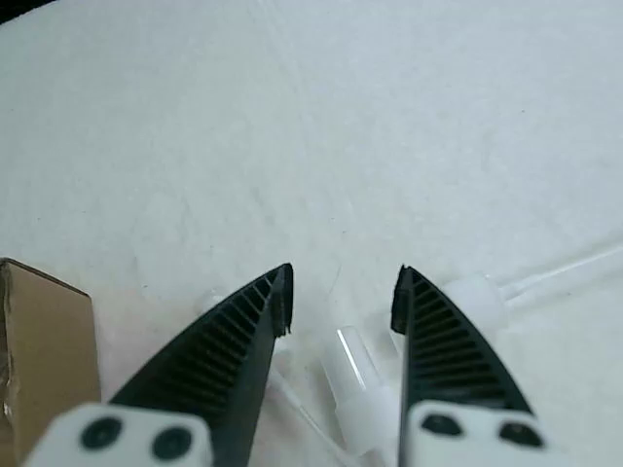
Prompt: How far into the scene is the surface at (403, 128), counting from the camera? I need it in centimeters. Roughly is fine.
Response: 23 cm

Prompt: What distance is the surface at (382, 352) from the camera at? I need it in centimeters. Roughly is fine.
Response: 18 cm

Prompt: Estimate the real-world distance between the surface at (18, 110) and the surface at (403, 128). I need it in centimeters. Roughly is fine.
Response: 25 cm

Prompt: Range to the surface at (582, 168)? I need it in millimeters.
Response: 208 mm

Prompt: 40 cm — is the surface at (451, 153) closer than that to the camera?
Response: yes

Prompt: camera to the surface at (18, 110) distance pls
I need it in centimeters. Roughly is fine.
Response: 29 cm

